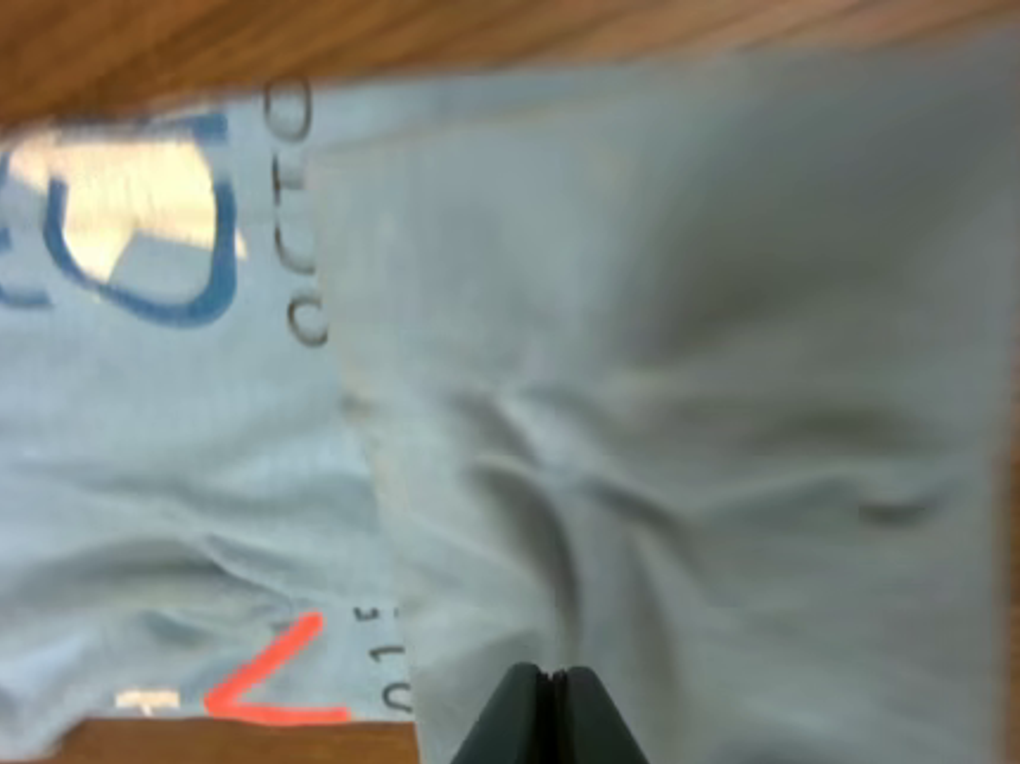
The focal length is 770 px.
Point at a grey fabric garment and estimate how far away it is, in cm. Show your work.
Position in the image: (679, 281)
Opposite edges: (378, 493), (1008, 425)
Size in the image = √((1008 − 378)² + (493 − 425)²) = 634 px
Physical size ≈ 16.0 cm
Depth = focal length × physical size / size in the image = 770 × 16.0 / 634 = 19.4 cm
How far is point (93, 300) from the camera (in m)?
0.218
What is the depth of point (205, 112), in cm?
20.4
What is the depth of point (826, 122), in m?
0.166
